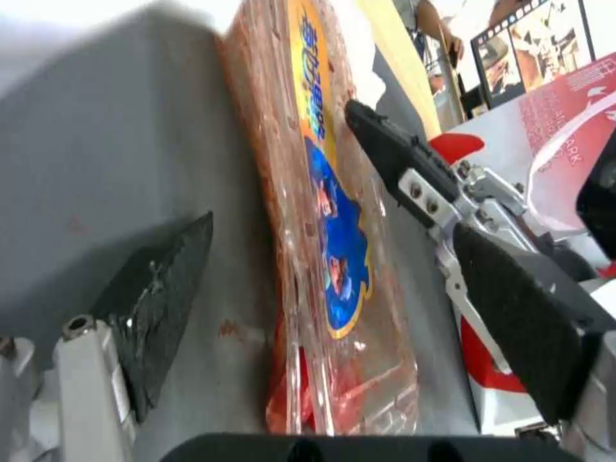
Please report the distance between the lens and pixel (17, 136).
Close to 8.6cm.

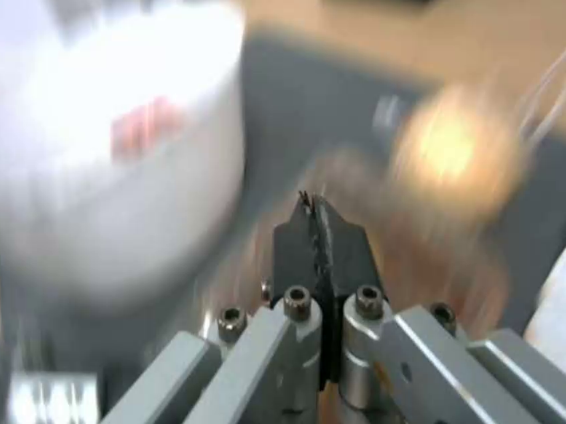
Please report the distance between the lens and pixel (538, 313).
Close to 18.7cm.

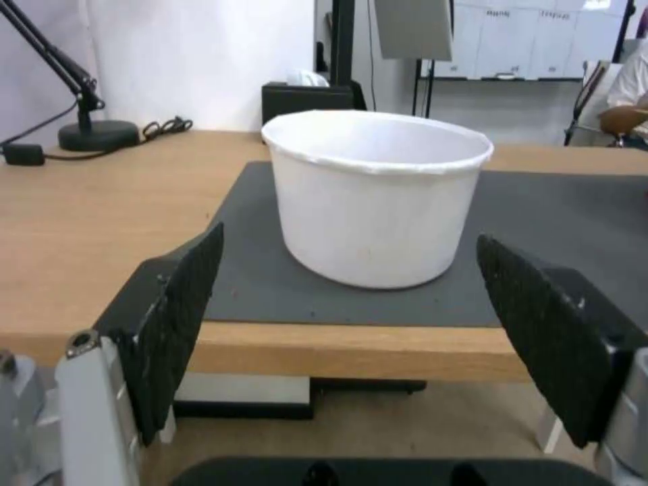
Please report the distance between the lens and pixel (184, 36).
Close to 79.5cm.

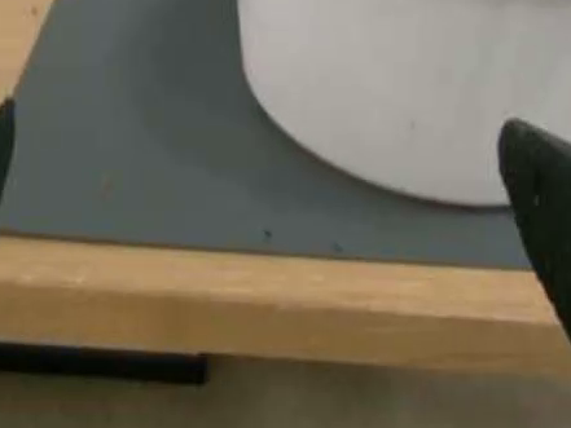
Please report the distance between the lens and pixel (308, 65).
Close to 26.8cm.

